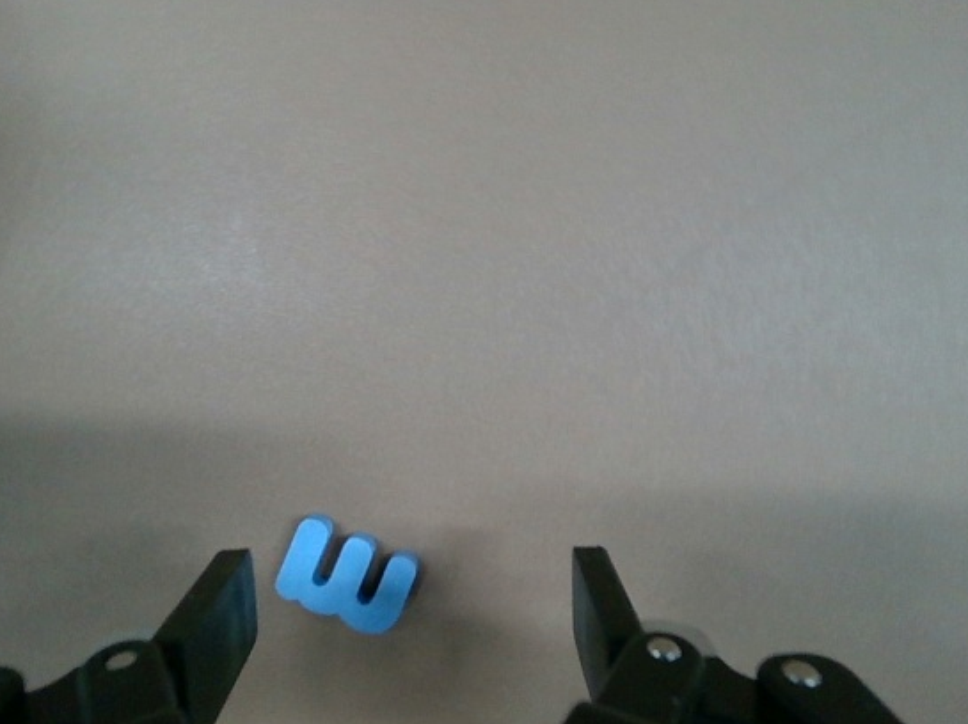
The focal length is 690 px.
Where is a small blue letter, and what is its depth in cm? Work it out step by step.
Location: (334, 591)
Opposite edges: (331, 614), (365, 536)
Apparent size = √((365 - 331)² + (614 - 536)²) = 85 px
Real size ≈ 2.4 cm
Distance = focal length × real size / apparent size = 690 × 2.4 / 85 = 19.5 cm
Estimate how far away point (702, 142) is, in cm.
21.5
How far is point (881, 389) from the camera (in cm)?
20.7
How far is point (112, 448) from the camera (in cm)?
20.8
